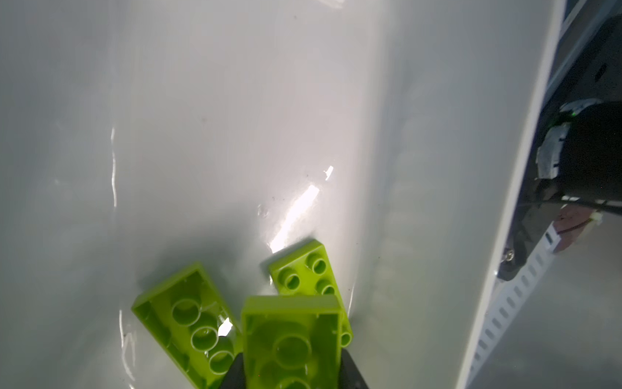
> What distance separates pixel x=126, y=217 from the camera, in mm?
The camera is 100 millimeters from pixel x=126, y=217.
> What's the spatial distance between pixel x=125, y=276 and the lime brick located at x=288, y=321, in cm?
About 8.2 centimeters apart.
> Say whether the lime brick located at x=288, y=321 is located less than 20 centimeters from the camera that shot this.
yes
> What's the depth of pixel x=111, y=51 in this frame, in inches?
I'd say 3.7 inches.
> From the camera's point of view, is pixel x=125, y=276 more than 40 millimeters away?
yes
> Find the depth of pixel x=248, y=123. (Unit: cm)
About 11.5 centimeters.
